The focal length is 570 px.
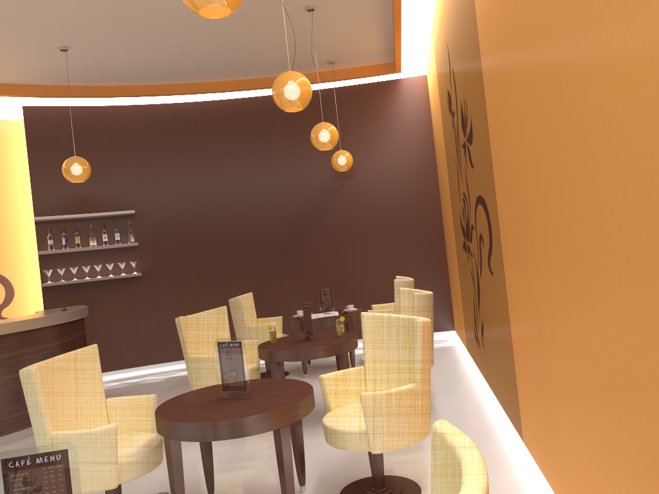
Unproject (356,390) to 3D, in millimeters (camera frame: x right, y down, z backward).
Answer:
(174, 913, -3621)

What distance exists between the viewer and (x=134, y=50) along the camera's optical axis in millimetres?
6645

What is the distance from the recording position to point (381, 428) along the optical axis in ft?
9.80

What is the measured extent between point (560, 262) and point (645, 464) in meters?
0.87

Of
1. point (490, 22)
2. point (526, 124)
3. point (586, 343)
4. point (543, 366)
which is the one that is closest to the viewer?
point (586, 343)

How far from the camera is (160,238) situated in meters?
8.15

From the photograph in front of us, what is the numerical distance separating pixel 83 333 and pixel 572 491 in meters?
5.43

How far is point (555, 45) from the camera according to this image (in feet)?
6.74

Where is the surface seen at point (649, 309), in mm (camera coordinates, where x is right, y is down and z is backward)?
(842, 165, -1501)

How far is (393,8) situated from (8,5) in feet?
12.2

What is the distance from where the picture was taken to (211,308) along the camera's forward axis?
8262 millimetres

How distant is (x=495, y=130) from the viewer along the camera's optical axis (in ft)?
11.2

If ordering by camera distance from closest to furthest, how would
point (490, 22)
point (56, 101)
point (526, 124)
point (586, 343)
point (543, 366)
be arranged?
point (586, 343), point (526, 124), point (543, 366), point (490, 22), point (56, 101)

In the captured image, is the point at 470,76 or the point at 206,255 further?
the point at 206,255

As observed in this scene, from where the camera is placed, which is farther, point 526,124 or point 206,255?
point 206,255

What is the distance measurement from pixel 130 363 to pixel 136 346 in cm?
24

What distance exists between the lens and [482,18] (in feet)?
11.2

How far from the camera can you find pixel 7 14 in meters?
5.42

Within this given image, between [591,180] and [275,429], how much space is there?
1.86 m

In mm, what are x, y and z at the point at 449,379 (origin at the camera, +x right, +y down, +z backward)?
(1225, 1349, -5824)

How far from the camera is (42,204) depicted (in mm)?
7652

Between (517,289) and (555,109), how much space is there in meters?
1.36

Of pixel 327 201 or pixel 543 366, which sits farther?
pixel 327 201
